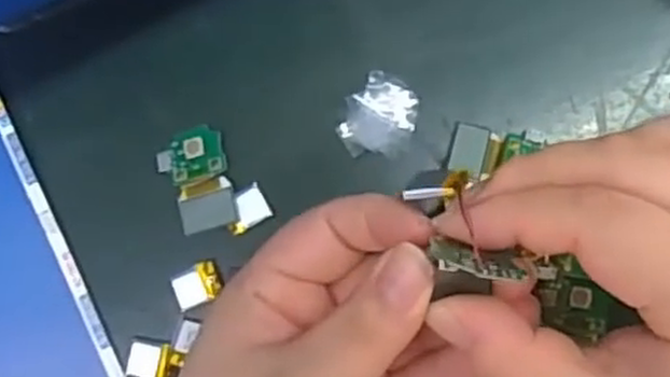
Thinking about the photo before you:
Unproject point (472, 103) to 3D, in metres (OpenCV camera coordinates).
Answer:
(0.053, -0.033, 0.307)

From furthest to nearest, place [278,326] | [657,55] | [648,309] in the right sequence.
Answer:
1. [657,55]
2. [278,326]
3. [648,309]

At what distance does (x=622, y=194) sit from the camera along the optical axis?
0.650ft

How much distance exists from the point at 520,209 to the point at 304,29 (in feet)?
0.45

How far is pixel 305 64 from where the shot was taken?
1.020 ft

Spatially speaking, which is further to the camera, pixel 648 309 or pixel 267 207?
pixel 267 207

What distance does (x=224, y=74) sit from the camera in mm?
316

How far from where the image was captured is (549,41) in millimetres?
306

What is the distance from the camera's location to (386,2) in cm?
30.6

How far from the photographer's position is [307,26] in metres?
0.31

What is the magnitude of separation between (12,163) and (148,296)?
73mm

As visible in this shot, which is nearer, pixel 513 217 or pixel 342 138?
pixel 513 217

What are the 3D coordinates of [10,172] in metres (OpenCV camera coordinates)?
(-0.123, -0.006, 0.313)

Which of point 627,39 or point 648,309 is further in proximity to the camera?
point 627,39

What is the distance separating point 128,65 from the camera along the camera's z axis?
1.051 ft

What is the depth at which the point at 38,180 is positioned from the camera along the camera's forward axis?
0.32 metres

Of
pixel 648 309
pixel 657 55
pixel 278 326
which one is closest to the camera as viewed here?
pixel 648 309

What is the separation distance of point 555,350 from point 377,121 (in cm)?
12.6

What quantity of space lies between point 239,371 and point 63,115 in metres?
0.14

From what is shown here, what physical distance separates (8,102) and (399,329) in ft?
0.63

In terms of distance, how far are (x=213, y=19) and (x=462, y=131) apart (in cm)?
10.7

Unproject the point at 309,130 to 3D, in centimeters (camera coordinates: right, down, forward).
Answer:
(-1.0, -2.2, 31.0)

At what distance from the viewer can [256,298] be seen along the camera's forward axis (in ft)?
0.81
